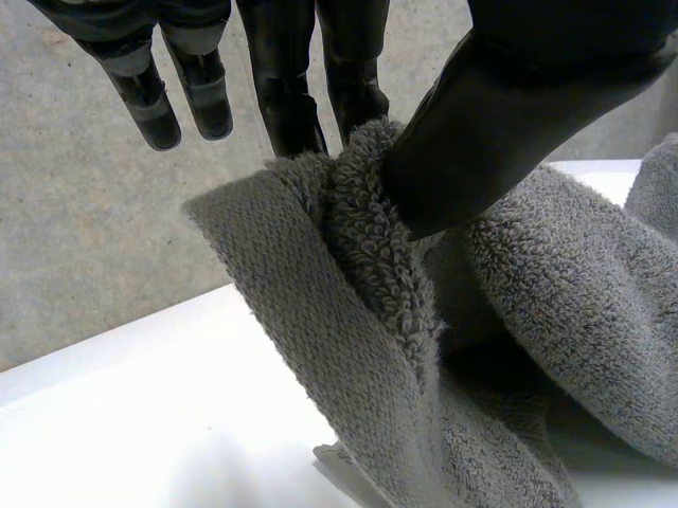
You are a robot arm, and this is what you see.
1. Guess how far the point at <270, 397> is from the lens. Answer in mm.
385
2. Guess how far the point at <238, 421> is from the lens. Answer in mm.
363
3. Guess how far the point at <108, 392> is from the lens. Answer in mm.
462
